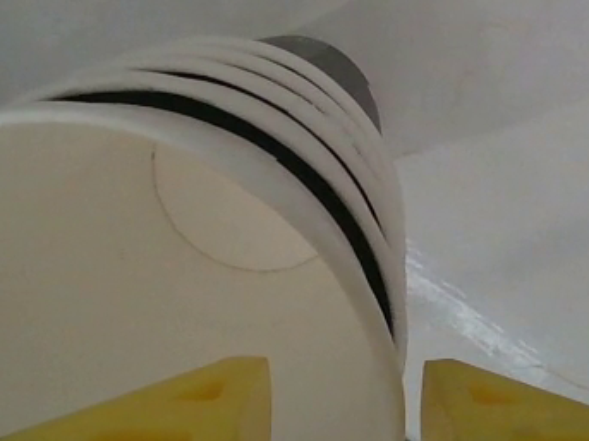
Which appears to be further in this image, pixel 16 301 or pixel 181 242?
pixel 181 242

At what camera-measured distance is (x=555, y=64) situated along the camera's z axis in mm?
236

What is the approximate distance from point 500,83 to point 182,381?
0.638ft

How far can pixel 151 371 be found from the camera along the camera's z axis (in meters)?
0.163

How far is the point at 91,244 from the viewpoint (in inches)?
6.48

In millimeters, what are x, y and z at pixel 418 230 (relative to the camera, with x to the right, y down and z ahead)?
(50, 4, 271)

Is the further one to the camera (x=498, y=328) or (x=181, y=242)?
(x=498, y=328)

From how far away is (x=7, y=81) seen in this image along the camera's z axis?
278 millimetres

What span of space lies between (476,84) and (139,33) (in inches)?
5.14

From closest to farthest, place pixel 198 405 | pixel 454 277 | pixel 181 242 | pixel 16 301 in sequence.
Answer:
1. pixel 198 405
2. pixel 16 301
3. pixel 181 242
4. pixel 454 277

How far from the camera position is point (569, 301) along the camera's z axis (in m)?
0.271

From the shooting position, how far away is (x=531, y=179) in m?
0.254

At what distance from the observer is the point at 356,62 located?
0.249 metres

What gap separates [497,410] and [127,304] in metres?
0.113

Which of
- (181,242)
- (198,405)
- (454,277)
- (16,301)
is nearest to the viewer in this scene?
(198,405)

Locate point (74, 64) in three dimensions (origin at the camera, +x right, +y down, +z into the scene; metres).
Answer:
(-0.087, -0.063, 0.270)

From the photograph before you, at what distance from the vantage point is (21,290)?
0.466 ft

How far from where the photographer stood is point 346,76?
242 millimetres

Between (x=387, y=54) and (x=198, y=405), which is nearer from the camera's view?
(x=198, y=405)

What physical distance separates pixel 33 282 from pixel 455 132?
164mm

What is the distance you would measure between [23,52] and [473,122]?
7.11 inches

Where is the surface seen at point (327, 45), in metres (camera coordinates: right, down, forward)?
(0.012, -0.066, 0.248)

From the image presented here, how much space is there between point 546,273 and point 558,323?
0.023m
